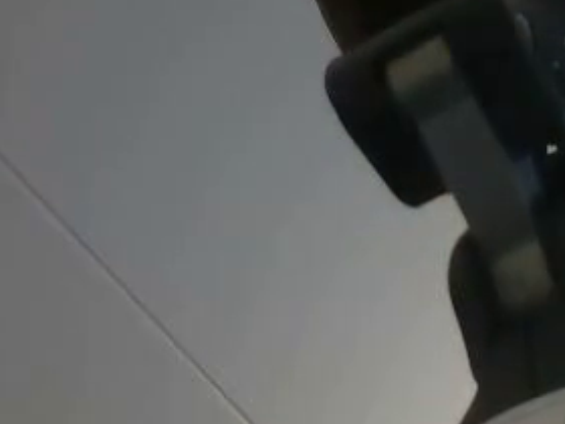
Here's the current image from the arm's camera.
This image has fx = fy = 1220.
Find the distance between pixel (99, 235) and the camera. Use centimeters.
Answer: 136.8 cm
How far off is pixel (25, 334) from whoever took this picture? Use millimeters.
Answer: 1367 mm
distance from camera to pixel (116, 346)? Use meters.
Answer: 1.410 m
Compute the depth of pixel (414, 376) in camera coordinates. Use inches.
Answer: 61.7 in
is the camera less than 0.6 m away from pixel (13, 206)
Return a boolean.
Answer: False
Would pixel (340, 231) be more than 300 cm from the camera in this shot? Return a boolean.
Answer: False
